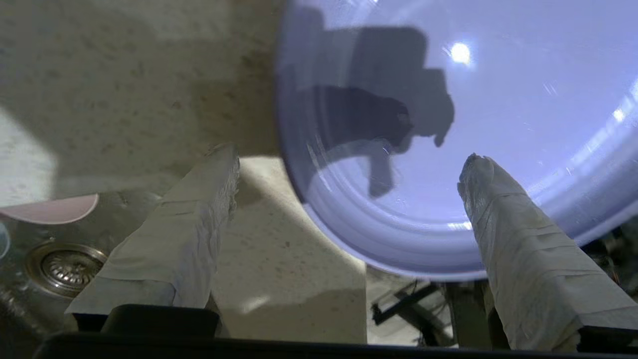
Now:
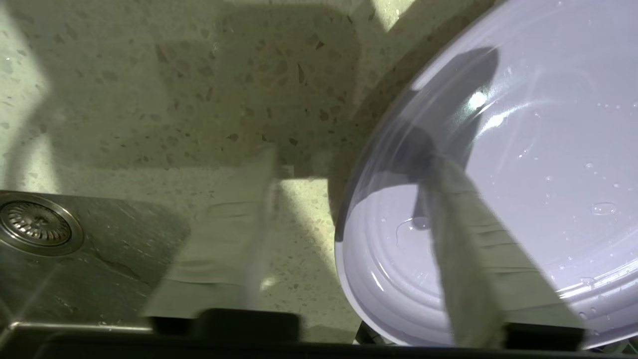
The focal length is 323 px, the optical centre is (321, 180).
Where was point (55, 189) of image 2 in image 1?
[44, 196]
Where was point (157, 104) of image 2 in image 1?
[101, 91]
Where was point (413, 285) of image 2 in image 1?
[395, 214]
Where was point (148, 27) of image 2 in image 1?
[69, 20]
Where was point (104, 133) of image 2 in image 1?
[67, 131]
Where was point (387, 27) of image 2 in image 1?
out of view
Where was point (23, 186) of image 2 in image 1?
[17, 199]
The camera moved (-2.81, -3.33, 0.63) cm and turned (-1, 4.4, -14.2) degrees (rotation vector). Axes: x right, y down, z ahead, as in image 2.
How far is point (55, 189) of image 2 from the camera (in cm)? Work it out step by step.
In image 1: (44, 196)
Lens distortion: small
Corrected for the turn = (44, 196) rotated by (1, -4.4, 14.2) degrees = (3, 115)
Shift in y = 115 - 189 = -74 px
Pixels from centre = 115 - 180 = -65 px
Depth = (focal length * move down - pixels from centre * move ahead) / shift = (323 * (-3.33) - (-65) * 0.63) / (-74) = (-1075.59 - (-40.95)) / (-74) = -1034.64 / (-74) = 14.0 cm
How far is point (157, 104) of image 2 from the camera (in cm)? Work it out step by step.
In image 1: (101, 91)
Lens distortion: small
Corrected for the turn = (101, 91) rotated by (1, -4.4, 14.2) degrees = (93, 22)
Shift in y = 22 - 104 = -82 px
Pixels from centre = 22 - 180 = -158 px
Depth = (focal length * move down - pixels from centre * move ahead) / shift = (323 * (-3.33) - (-158) * 0.63) / (-82) = (-1075.59 - (-99.54)) / (-82) = -976.05 / (-82) = 11.9 cm
